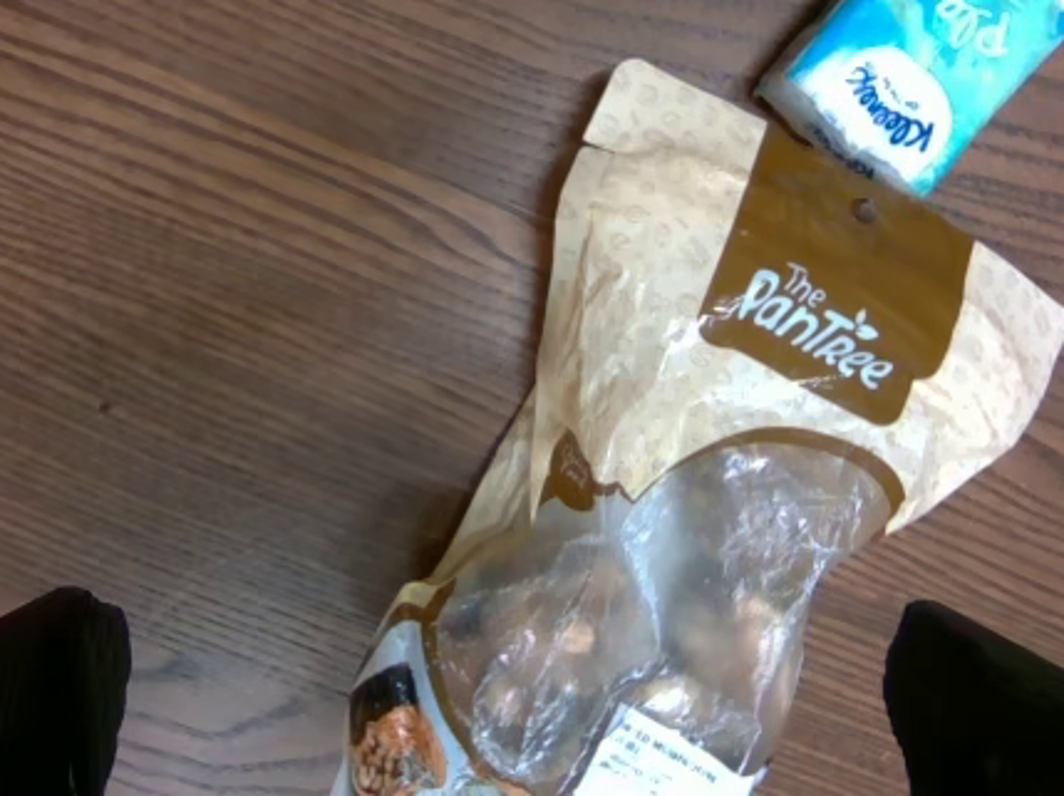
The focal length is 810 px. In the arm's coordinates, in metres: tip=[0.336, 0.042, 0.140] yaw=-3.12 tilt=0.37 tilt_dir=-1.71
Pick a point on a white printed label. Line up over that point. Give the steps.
White printed label: at (636, 760)
Where the gripper would land: (464, 421)
Offset right in the picture: about 0.046 m
Offset up in the picture: about -0.086 m
Picture right, in the arm's axes = (cos(yaw), sin(yaw)) = (cos(-3.12), sin(-3.12)) = (-1.000, -0.022)
Picture up, in the arm's axes = (-sin(yaw), cos(yaw)) = (0.022, -1.000)
Move = offset right * picture right + offset up * picture up = 0.046 * (-1.000, -0.022) + (-0.086) * (0.022, -1.000) = (-0.048, 0.085) m
Target = tip + move = (0.336, 0.042) + (-0.048, 0.085) = (0.288, 0.127) m
Distance to move = sqrt((-0.048)^2 + 0.085^2) = 0.098 m
Lined up already (within 0.02 m)? 0.098 >= 0.02, so no
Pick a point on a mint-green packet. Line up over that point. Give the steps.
Mint-green packet: at (961, 6)
Where the gripper would land: (464, 421)
Offset right in the picture: about 0.127 m
Offset up in the picture: about 0.115 m
Picture right, in the arm's axes = (cos(yaw), sin(yaw)) = (cos(-3.12), sin(-3.12)) = (-1.000, -0.022)
Picture up, in the arm's axes = (-sin(yaw), cos(yaw)) = (0.022, -1.000)
Move = offset right * picture right + offset up * picture up = 0.127 * (-1.000, -0.022) + 0.115 * (0.022, -1.000) = (-0.124, -0.118) m
Target = tip + move = (0.336, 0.042) + (-0.124, -0.118) = (0.212, -0.076) m
Distance to move = sqrt((-0.124)^2 + (-0.118)^2) = 0.171 m
Lined up already (within 0.02 m)? 0.171 >= 0.02, so no
